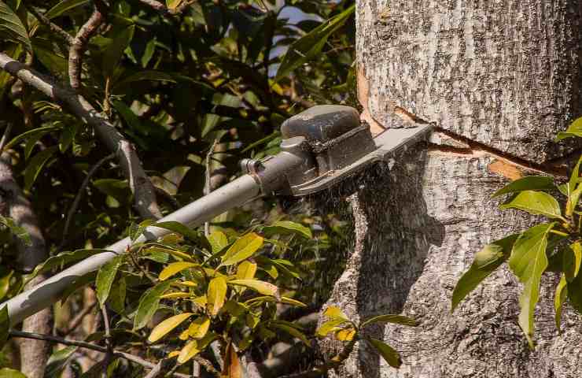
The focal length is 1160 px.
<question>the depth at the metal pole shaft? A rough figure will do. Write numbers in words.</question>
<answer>one hundred thirty-six centimetres</answer>
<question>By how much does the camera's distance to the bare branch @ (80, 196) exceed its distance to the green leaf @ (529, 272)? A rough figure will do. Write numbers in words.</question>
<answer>sixty-six centimetres</answer>
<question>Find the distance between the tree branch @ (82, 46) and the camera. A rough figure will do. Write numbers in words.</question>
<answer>one hundred sixty-five centimetres</answer>
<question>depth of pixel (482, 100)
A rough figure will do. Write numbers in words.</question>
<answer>one hundred forty-four centimetres</answer>
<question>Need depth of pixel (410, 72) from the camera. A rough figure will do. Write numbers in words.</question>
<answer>one hundred forty-eight centimetres</answer>
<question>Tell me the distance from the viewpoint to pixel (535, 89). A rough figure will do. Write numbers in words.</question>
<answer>one hundred forty-four centimetres</answer>
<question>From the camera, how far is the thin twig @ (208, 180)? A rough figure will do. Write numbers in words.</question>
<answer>one hundred sixty-three centimetres</answer>
